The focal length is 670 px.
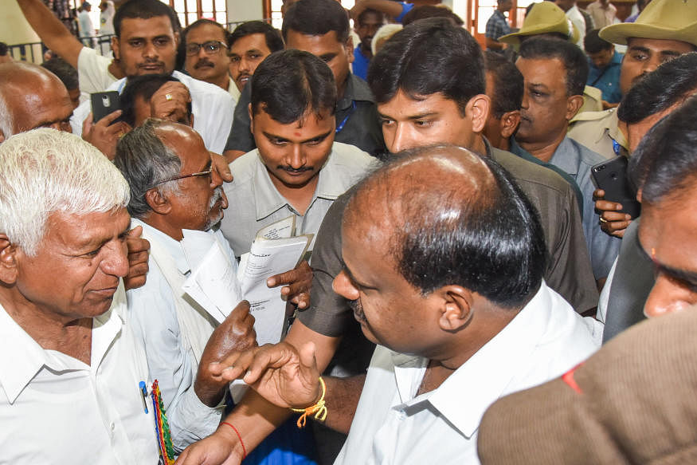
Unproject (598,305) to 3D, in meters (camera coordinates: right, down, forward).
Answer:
(0.74, 0.22, 2.04)

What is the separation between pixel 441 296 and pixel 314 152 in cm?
144

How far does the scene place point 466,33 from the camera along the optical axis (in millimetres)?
2292

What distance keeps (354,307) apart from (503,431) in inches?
34.6

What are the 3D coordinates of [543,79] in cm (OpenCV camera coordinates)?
(94, -74, 331)

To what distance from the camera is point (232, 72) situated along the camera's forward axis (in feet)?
14.8

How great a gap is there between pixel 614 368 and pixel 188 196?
1.83 m

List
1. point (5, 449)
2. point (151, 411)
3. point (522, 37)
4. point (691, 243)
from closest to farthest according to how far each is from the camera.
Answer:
point (691, 243) → point (5, 449) → point (151, 411) → point (522, 37)

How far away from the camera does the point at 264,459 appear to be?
202 centimetres

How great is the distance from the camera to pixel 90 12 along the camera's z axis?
1733 centimetres

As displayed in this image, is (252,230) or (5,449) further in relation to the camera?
(252,230)

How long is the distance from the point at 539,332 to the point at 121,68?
11.7ft

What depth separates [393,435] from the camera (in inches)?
55.2

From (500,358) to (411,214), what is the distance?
315 mm

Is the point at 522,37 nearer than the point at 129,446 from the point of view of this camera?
No

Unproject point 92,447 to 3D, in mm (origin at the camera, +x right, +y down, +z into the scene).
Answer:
(-587, 490, 1504)

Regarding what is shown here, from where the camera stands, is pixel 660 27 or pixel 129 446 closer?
pixel 129 446

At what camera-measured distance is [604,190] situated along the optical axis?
2.41m

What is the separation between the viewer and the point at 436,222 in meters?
1.23

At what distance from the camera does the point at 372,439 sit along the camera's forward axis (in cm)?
149

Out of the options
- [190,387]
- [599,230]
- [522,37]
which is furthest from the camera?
[522,37]

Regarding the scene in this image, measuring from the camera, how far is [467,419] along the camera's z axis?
1.25 m

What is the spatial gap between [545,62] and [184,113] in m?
1.76
